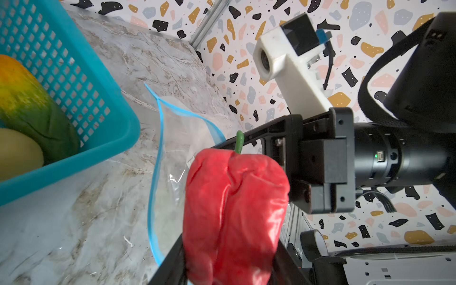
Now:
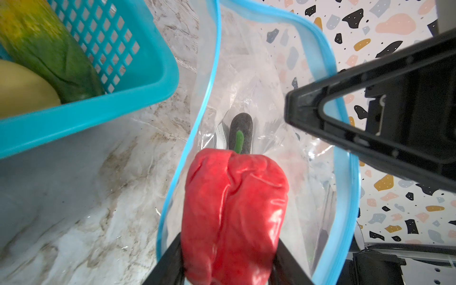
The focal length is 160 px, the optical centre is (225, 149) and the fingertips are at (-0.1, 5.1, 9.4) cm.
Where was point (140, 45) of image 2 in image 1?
[110, 110]
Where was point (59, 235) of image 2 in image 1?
[32, 267]
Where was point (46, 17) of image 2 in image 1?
[35, 92]
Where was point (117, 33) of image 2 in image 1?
[92, 100]
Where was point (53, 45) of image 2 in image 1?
[40, 112]
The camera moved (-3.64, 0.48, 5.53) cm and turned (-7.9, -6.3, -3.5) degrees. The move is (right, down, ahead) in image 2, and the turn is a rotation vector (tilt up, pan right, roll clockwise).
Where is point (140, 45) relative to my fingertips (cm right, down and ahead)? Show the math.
In image 1: (110, 110)
Lens distortion: small, but non-square pixels can throw off triangulation
Depth by eye ≈ 13.3 cm
Right of the camera ≈ -7.0 cm
Down from the camera ≈ -8.1 cm
From the fingertips = (right, down, depth) - fingertips = (-7.0, -8.1, 13.3) - (-0.1, 5.1, 9.4) = (-6.9, -13.2, 3.9) cm
Would the fingertips close on that exact spot? no
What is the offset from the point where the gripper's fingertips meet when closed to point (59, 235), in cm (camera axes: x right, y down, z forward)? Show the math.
In image 1: (32, 267)
Lens distortion: small
Corrected for the turn = (32, 267) rotated by (7.9, 6.3, 3.5) degrees = (77, 217)
Disparity in x = 77 - 59 = 18 px
Pixels from centre = 77 - 225 = -148 px
Depth = (focal length * move right - pixels from centre * move ahead) / disparity = (160 * (-3.64) - (-148) * 5.53) / 18 = (-582.4 - (-818.44)) / 18 = 236.04 / 18 = 13.1 cm
Right of the camera ≈ -13.6 cm
Down from the camera ≈ 6.5 cm
From the fingertips = (right, down, depth) - fingertips = (-13.6, 6.5, 13.1) - (-0.1, 5.1, 9.4) = (-13.5, 1.4, 3.7) cm
Would the fingertips close on that exact spot? no
